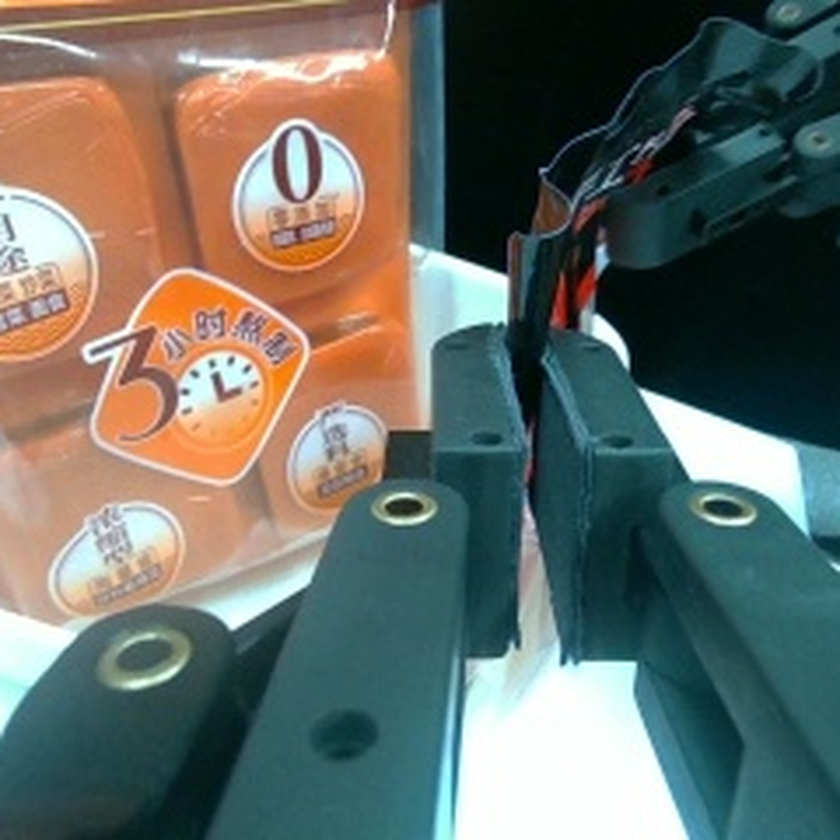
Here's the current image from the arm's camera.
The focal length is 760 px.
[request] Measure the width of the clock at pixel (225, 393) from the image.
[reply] about 0.022 m
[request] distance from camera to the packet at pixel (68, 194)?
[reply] about 0.157 m
